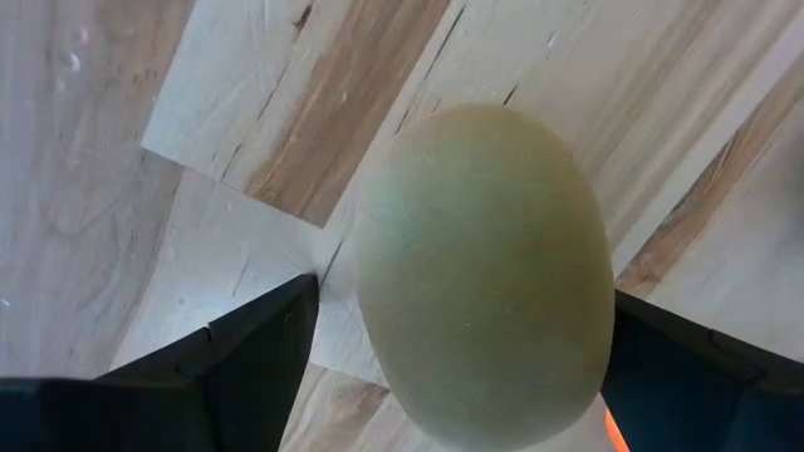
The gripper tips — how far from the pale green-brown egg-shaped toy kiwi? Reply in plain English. Measured at the fingertips, my distance to the pale green-brown egg-shaped toy kiwi is 4.3 cm.
